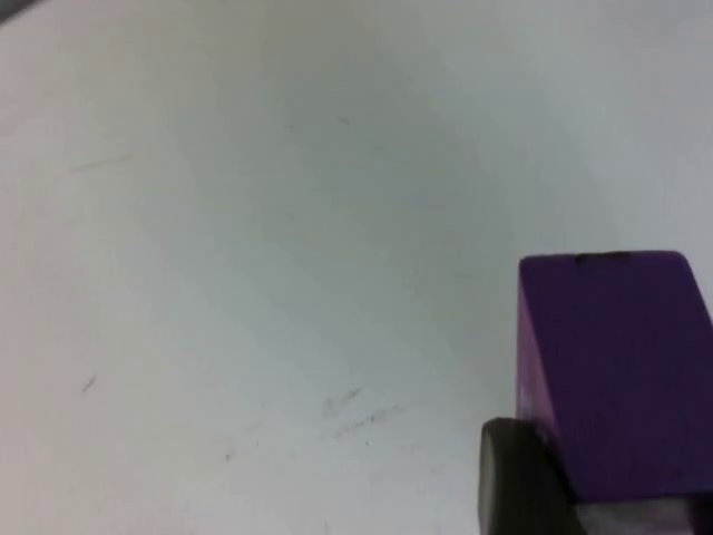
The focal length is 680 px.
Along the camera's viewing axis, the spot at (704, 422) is 4 inches out.
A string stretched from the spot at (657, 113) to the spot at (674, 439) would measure 8 inches.
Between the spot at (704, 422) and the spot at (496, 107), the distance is 8 inches.
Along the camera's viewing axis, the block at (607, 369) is 4 inches out.
